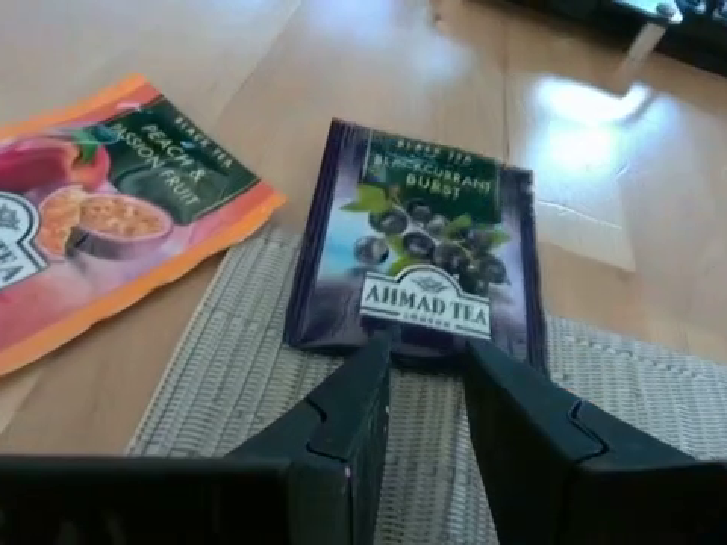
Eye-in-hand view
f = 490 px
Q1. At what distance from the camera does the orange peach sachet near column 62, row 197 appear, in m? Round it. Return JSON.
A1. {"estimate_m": 0.12}

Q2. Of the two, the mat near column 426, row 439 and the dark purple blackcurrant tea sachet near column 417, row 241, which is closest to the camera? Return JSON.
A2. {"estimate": "mat"}

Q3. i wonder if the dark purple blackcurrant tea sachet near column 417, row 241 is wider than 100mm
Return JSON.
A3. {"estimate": false}

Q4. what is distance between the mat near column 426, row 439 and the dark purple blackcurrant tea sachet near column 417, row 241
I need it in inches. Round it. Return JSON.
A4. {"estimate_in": 2}

